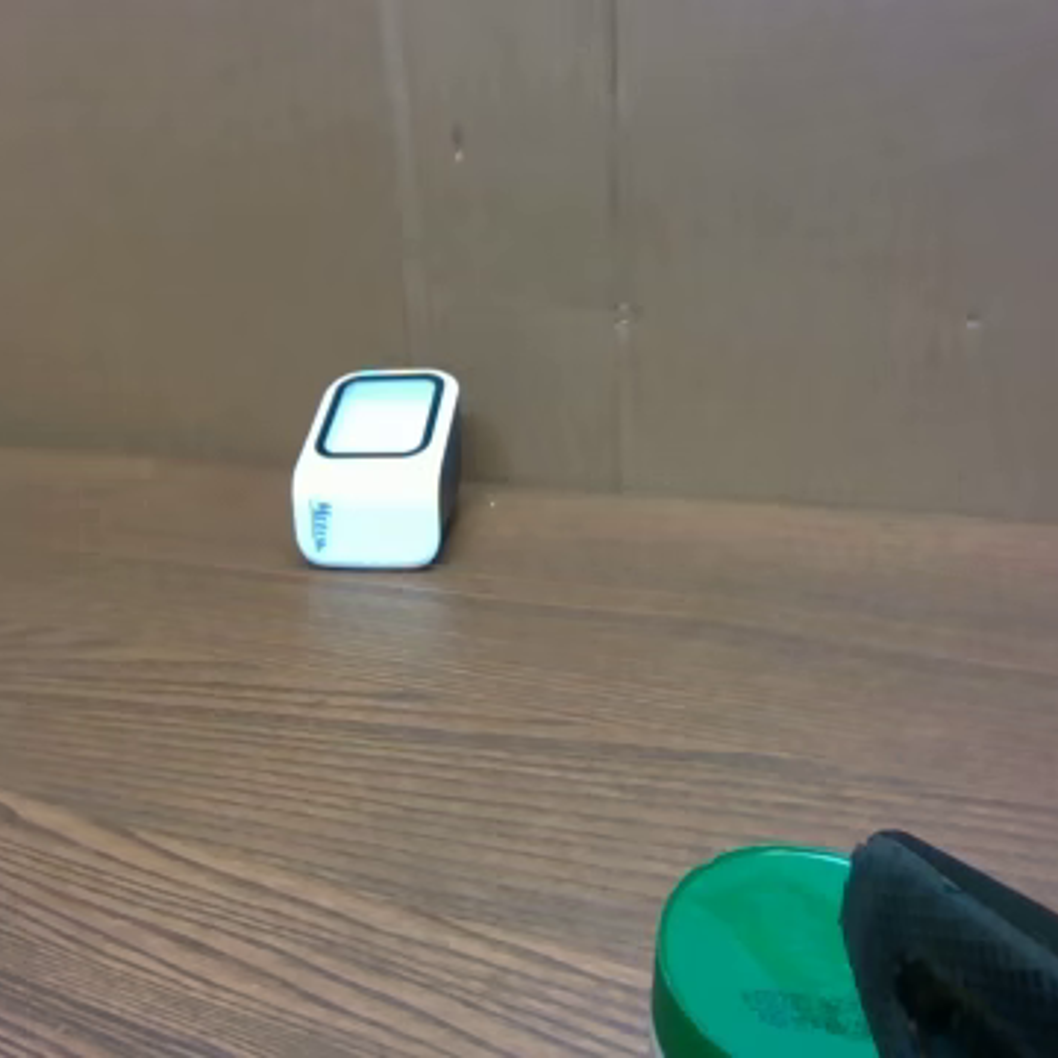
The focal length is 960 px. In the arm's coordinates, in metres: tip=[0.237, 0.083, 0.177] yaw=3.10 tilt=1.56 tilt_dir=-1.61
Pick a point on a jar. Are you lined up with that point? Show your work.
Jar: pixel (777, 950)
Where the gripper would land if lowered vertically: below the image
Offset right in the image ≈ 0.073 m
Offset up in the image ≈ 0.078 m
Image right, in the arm's axes = (cos(yaw), sin(yaw)) = (cos(3.10), sin(3.10)) = (-0.999, 0.042)
Image up, in the arm's axes = (-sin(yaw), cos(yaw)) = (-0.042, -0.999)
Move = offset right × image right + offset up × image up = 0.073 × (-0.999, 0.042) + 0.078 × (-0.042, -0.999) = (-0.076, -0.075) m
Target = tip + move = (0.237, 0.083) + (-0.076, -0.075) = (0.161, 0.008) m
Distance to move = √((-0.076)² + (-0.075)²) = 0.107 m
Lined up (within 0.02 m)? 0.107 ≥ 0.02, so no
